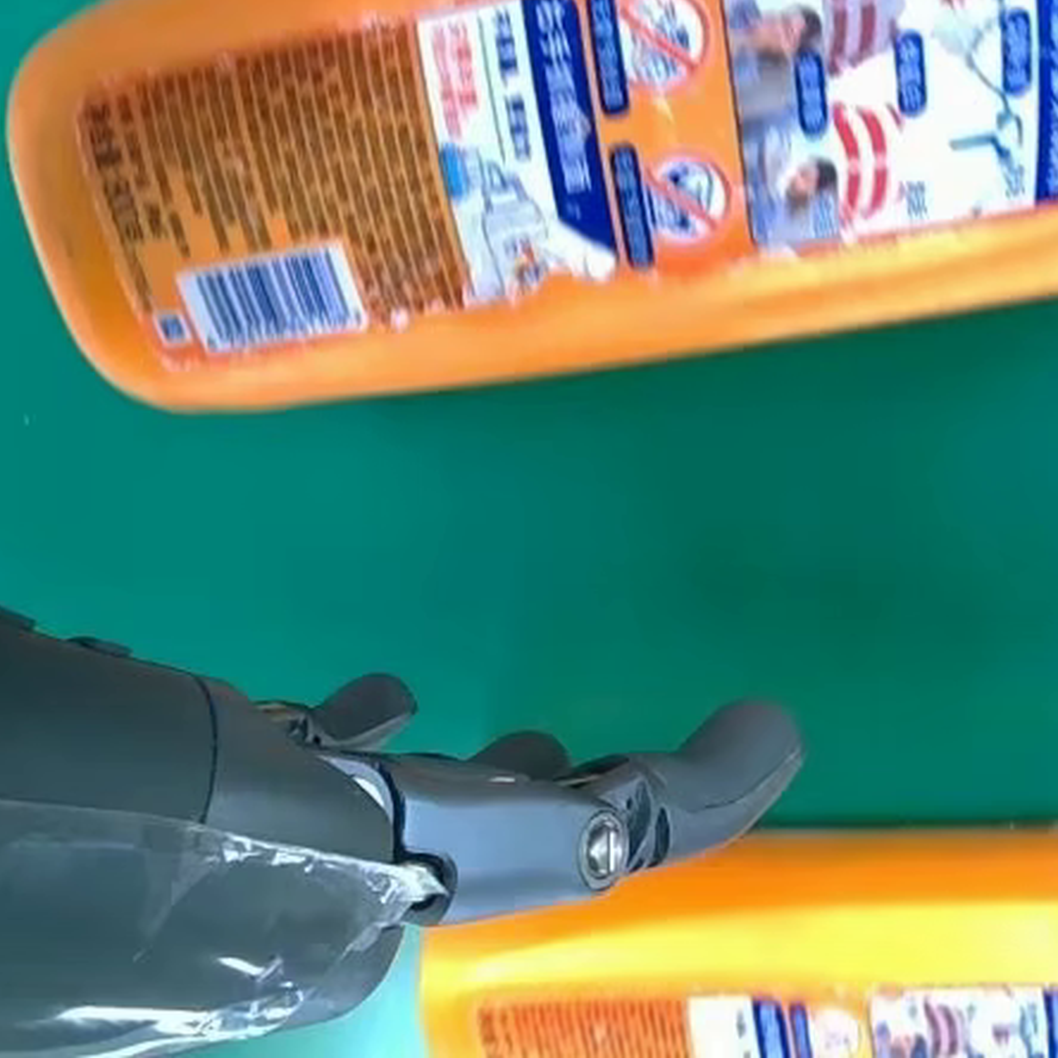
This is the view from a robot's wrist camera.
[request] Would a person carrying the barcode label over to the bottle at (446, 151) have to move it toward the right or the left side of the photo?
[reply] Right.
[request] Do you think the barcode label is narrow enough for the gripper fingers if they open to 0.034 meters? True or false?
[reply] True.
